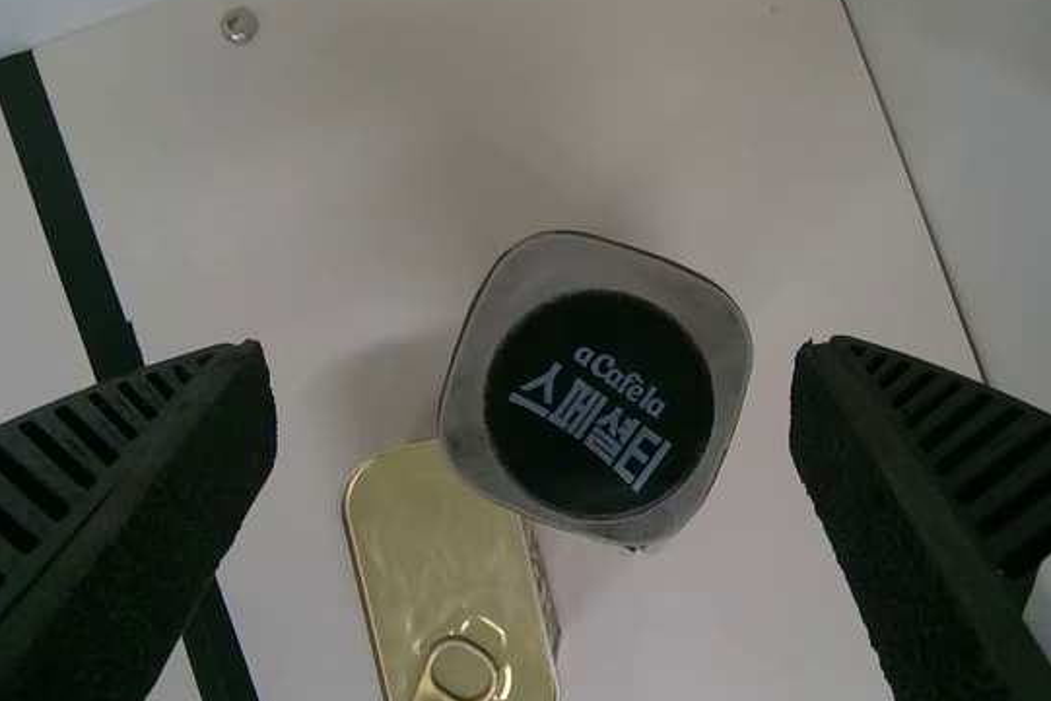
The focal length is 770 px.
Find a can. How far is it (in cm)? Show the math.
Position in the image: (463, 632)
Edges: (366, 619), (544, 578)
Span in the image = √((544 - 366)² + (619 - 578)²) = 183 px
Physical span ≈ 5.8 cm
Distance from the camera = focal length × physical span / span in the image = 770 × 5.8 / 183 = 24.4 cm
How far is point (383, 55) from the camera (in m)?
0.294
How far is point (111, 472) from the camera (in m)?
0.082
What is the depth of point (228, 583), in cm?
28.6
